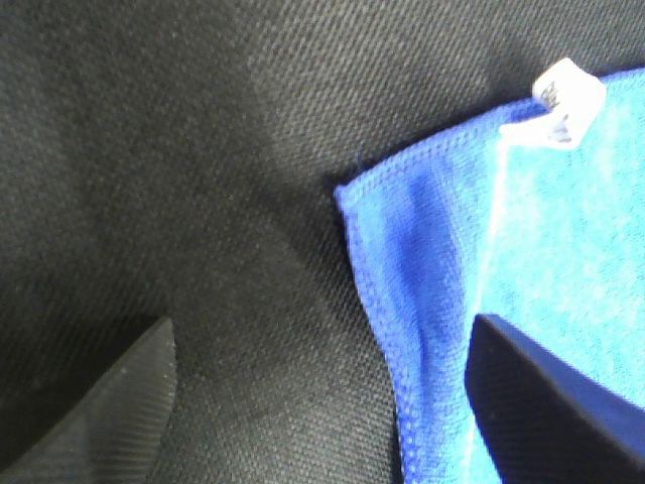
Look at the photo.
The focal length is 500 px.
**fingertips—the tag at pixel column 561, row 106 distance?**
The gap between the jaw tips and the tag at pixel column 561, row 106 is about 3.3 inches.

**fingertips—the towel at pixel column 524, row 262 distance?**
The gap between the jaw tips and the towel at pixel column 524, row 262 is about 2.8 inches.

